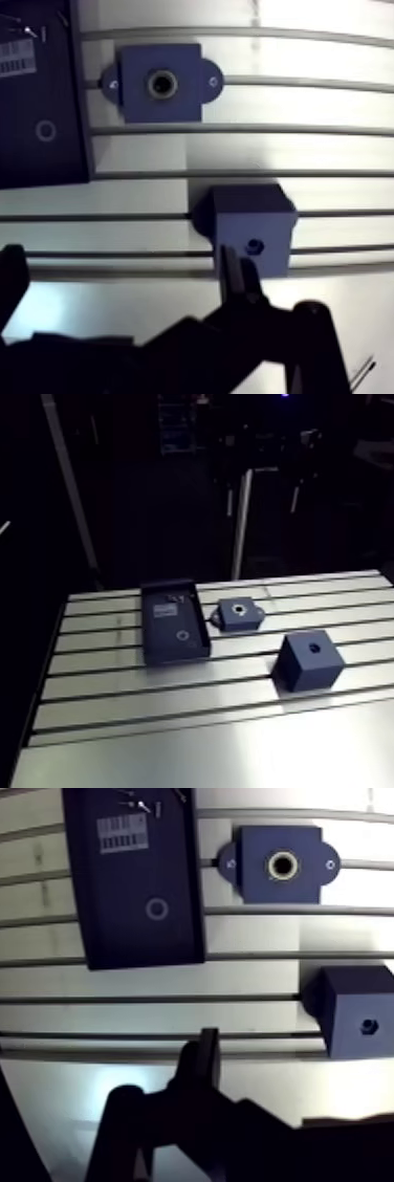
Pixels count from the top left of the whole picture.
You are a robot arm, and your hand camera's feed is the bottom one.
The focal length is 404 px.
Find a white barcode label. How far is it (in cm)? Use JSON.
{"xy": [122, 832], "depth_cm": 35.9}
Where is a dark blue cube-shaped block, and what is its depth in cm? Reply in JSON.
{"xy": [363, 1010], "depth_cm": 37.9}
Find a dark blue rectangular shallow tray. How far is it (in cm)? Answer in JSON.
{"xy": [135, 876], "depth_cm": 38.0}
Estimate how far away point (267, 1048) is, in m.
0.480
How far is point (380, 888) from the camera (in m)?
0.396
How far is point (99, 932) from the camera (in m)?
0.402
